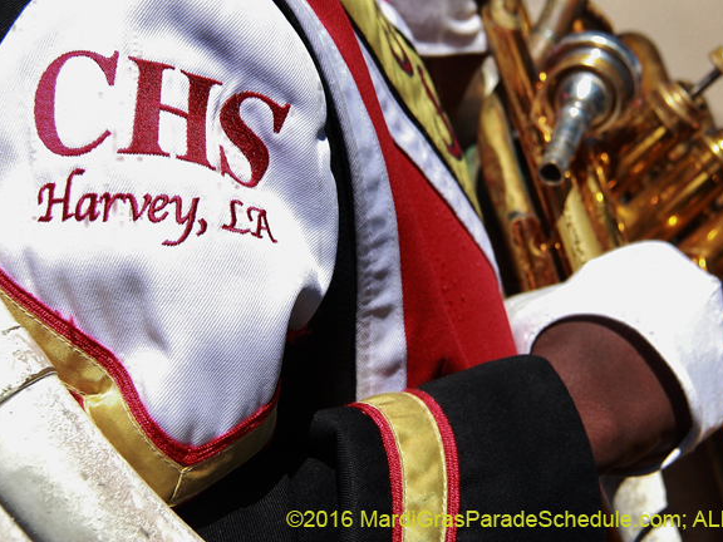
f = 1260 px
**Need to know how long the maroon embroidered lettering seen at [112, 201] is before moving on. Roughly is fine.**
Around 9 centimetres long.

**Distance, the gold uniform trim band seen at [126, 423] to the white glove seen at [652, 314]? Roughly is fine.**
I'd say 31 centimetres.

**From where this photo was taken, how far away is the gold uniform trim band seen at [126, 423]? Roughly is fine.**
Approximately 48 centimetres.

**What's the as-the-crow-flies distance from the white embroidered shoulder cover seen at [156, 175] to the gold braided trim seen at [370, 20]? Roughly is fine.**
Somewhere around 21 centimetres.

